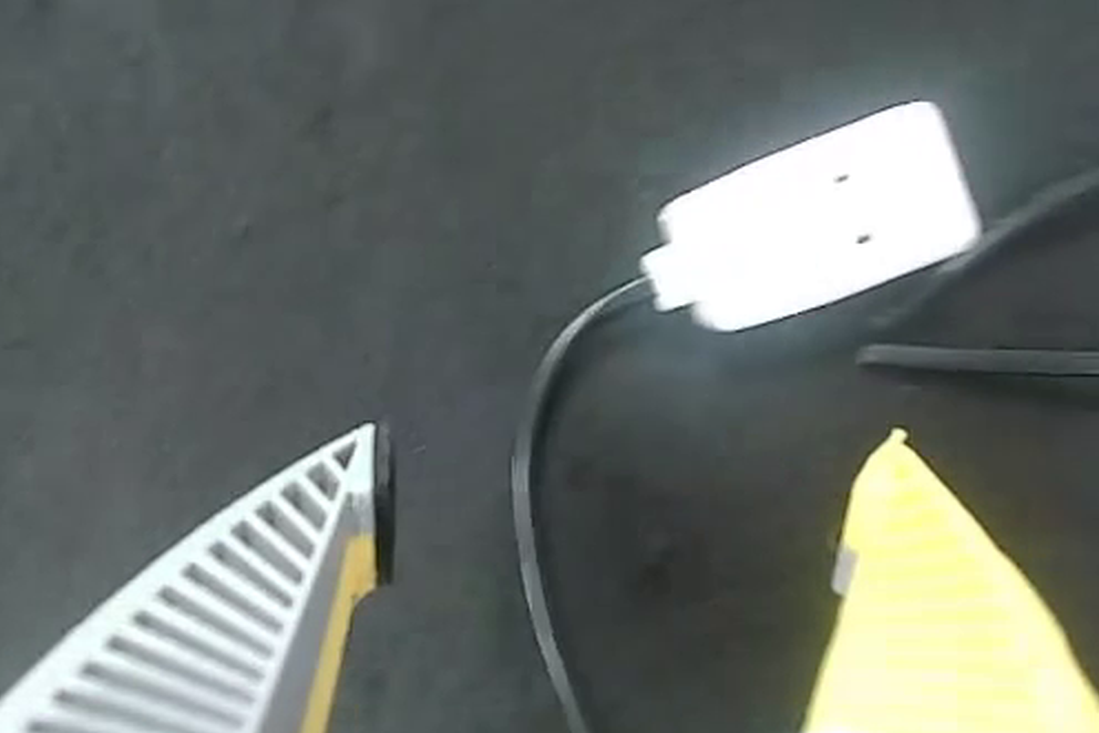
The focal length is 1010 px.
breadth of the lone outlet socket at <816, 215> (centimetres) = 2.9
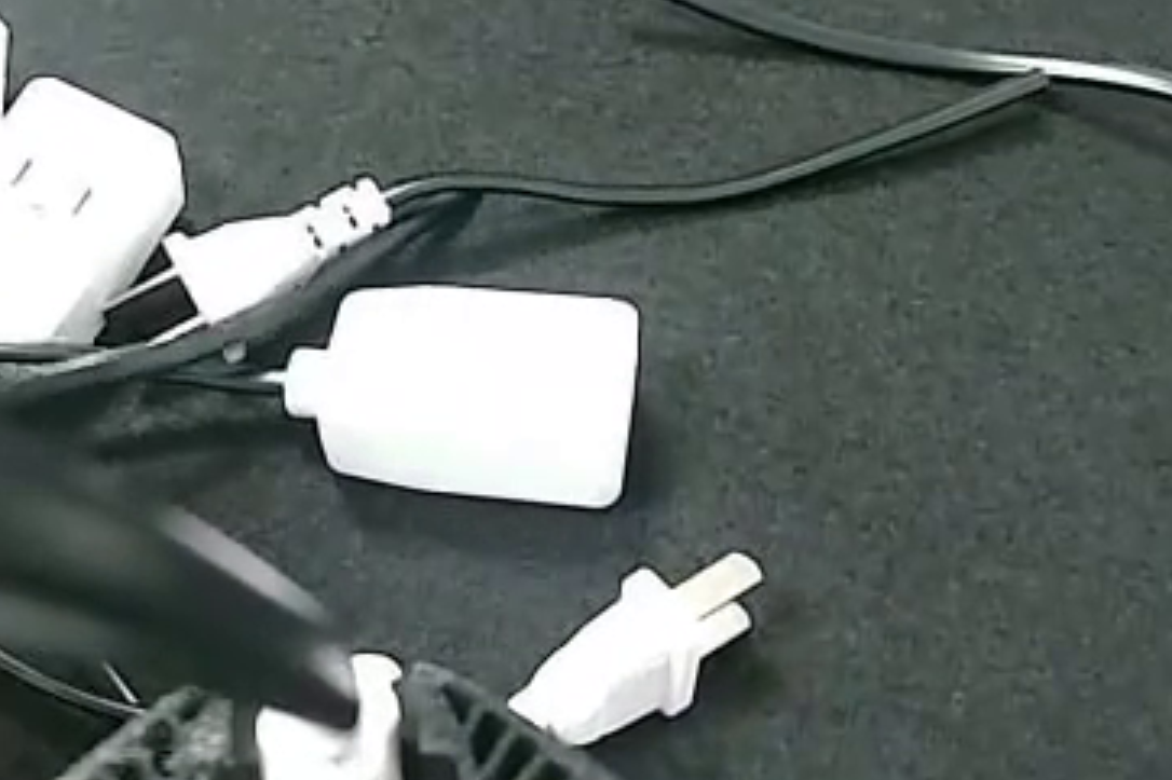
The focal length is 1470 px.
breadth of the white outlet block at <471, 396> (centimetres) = 3.2
